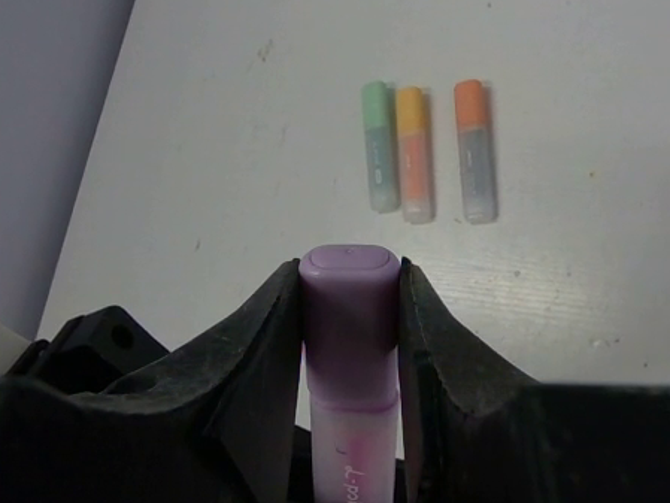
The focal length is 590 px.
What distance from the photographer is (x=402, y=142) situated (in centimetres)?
49.0

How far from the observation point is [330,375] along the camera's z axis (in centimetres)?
14.8

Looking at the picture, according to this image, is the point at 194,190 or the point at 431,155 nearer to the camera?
the point at 431,155

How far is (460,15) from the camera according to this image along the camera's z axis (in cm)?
50.1

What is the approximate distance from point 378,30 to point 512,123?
0.173 meters

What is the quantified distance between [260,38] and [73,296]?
36.3 cm

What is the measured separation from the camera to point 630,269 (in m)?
0.392

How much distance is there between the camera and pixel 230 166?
609mm

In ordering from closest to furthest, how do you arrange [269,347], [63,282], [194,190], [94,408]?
[94,408] < [269,347] < [194,190] < [63,282]

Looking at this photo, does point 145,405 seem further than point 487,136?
No

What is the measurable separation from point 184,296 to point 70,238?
0.212m

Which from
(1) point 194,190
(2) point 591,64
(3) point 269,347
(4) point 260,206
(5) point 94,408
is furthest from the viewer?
(1) point 194,190

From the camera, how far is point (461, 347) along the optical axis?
0.093m

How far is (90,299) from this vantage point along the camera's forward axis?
680 mm

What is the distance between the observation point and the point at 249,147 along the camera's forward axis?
0.600 m

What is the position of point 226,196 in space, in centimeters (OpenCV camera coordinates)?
(-11.0, -5.7, 60.4)

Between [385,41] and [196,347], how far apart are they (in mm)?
496

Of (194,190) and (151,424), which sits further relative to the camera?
(194,190)

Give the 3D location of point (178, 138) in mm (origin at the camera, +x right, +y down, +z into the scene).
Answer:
(-175, -127, 660)

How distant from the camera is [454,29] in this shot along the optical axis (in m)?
0.502

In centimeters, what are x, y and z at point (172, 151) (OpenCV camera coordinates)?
(-18.1, -11.2, 66.0)

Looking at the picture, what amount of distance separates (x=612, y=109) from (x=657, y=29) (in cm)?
6.9

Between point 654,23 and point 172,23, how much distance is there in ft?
1.778
